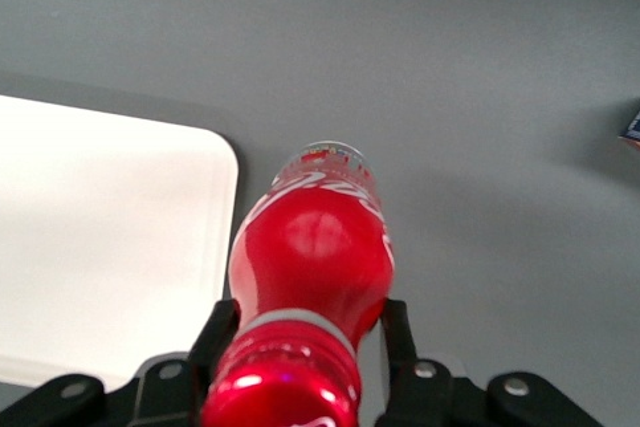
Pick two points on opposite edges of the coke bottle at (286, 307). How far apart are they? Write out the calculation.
Actual size ≈ 3.9 cm
Edge pixels: (232, 297), (373, 324)
Size in pixels = sqrt((373 - 232)^2 + (324 - 297)^2) = 144 px
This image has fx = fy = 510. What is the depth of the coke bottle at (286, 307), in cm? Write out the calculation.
Distance = focal length * actual size / size in pixels = 510 * 3.9 / 144 = 13.8 cm
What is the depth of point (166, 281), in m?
0.46
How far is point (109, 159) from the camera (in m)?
0.45
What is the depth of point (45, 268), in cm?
46.5
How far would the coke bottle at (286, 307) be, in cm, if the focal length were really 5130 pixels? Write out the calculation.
Distance = focal length * actual size / size in pixels = 5130 * 3.9 / 144 = 138.9 cm
